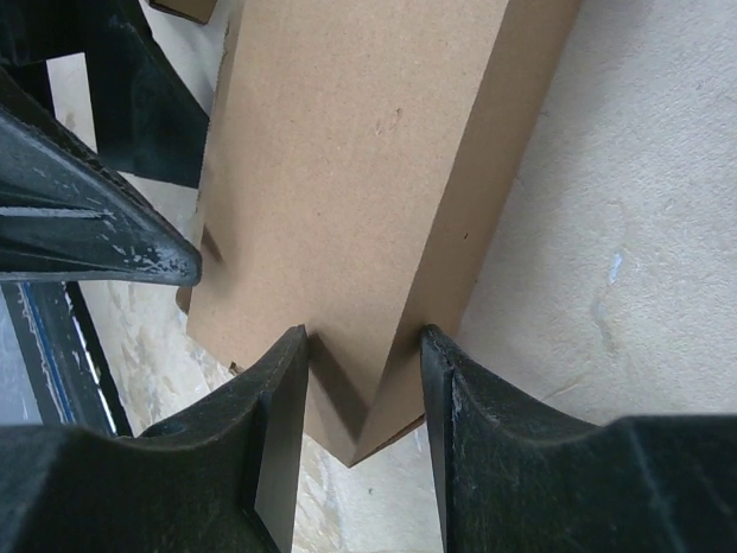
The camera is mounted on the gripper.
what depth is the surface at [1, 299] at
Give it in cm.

44.5 cm

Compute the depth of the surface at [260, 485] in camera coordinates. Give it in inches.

2.7 in

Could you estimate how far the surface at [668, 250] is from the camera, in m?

0.133 m

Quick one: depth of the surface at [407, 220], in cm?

12.3 cm

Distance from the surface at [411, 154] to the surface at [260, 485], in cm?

8.7 cm

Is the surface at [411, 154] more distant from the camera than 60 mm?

Yes

